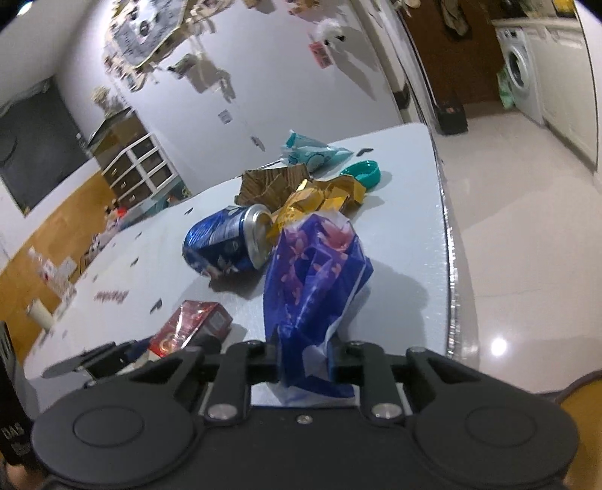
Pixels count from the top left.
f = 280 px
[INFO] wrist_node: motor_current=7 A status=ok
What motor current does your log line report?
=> The log line reports a motor current of 7 A.
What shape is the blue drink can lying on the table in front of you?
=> The blue drink can is roughly a cylinder.
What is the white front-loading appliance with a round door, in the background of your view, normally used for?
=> It is normally used for washing clothes.
In this image, is the blue plastic bag at [312, 279] over 20 cm away from the camera?
=> nope
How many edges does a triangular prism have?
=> A triangular prism has nine edges.
What distance is there between pixel [88, 228] and the blue plastic bag at [312, 279]?
=> ~183.2 cm
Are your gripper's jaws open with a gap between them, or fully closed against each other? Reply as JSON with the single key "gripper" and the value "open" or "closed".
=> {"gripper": "open"}
